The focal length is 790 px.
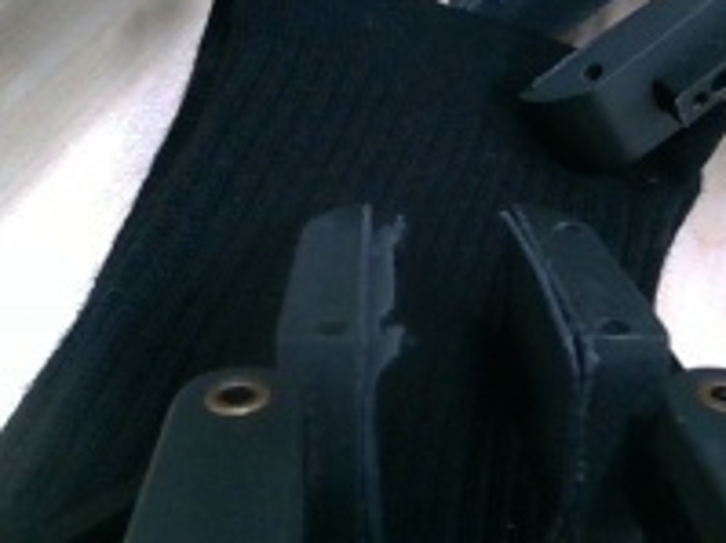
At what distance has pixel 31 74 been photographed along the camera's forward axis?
11.9 cm

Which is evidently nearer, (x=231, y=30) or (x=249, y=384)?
(x=249, y=384)

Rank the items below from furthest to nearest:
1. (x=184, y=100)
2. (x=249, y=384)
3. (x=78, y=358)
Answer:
(x=184, y=100) → (x=78, y=358) → (x=249, y=384)

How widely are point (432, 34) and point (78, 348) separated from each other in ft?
0.24

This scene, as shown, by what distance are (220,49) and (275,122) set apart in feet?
0.07

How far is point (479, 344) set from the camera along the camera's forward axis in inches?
3.82

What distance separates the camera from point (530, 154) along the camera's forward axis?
0.12 m

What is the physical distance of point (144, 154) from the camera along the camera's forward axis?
12.0 cm

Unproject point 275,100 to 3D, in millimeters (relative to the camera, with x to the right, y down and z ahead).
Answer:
(-12, -23, 105)

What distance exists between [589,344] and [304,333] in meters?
0.03

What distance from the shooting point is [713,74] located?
0.11m

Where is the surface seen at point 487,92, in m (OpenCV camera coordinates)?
(0.020, -0.029, 0.125)

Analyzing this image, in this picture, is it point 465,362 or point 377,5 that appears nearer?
point 465,362

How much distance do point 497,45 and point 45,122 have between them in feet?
0.24

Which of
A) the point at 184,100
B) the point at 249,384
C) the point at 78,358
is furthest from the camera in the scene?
the point at 184,100

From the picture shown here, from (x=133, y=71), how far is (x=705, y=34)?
8.7cm

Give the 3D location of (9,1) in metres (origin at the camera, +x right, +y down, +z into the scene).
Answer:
(-0.056, -0.043, 0.123)

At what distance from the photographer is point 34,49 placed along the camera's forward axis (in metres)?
0.12

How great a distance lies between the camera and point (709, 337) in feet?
0.47

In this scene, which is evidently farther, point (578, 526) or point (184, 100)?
point (184, 100)

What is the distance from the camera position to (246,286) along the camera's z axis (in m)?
0.09

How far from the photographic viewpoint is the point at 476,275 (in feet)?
0.33
